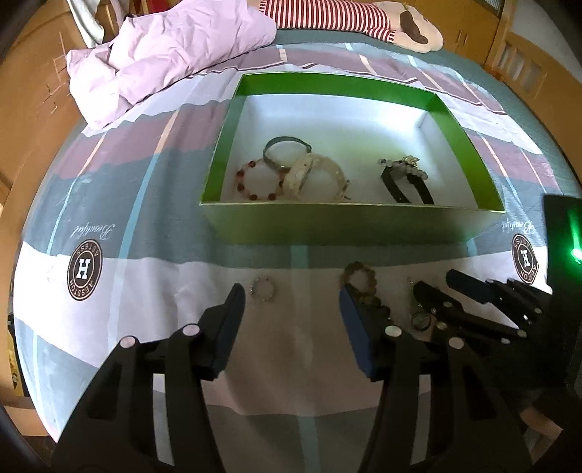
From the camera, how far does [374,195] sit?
231mm

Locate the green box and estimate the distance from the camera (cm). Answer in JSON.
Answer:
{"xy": [349, 221], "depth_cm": 16.4}

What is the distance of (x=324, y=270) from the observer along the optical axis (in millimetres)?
197

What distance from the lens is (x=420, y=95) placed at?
23.8cm

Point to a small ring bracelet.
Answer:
(263,289)

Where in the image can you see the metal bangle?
(287,150)

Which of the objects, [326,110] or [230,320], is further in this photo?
[326,110]

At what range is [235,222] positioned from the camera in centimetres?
16.7

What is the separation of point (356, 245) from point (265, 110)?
222mm

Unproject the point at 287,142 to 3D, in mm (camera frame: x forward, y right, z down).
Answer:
(266, -4, -111)

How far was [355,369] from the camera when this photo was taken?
15.6cm

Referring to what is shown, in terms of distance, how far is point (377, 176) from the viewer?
0.243m

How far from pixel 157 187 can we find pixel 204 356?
0.239 m

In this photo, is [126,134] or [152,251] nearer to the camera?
[152,251]

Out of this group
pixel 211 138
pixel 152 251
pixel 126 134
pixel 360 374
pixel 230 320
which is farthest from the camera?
pixel 126 134

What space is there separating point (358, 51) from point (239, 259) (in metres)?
0.624

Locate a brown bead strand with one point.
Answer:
(364, 287)

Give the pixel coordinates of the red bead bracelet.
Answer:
(259, 183)

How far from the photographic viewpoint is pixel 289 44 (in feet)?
1.535

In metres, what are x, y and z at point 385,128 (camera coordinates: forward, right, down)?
(0.286, 0.139, -0.150)

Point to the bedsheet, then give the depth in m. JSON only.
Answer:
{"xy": [153, 277], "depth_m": 0.185}

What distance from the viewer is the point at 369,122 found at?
0.943 feet

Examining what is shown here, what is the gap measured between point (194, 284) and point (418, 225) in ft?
0.668
